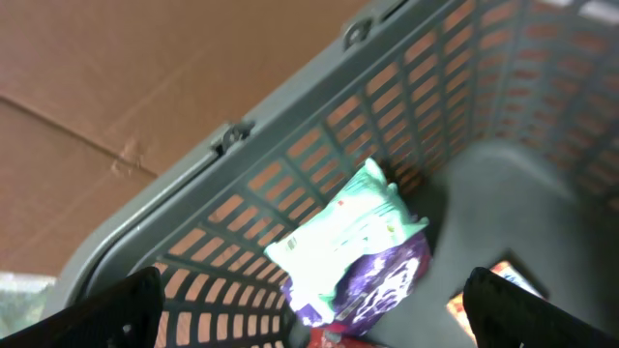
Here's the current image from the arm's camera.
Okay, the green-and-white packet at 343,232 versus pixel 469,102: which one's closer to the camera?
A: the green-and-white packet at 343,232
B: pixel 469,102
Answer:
A
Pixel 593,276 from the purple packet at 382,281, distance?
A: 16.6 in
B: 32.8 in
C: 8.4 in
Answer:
C
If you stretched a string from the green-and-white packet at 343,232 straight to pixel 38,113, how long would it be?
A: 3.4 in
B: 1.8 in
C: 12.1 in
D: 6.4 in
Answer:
C
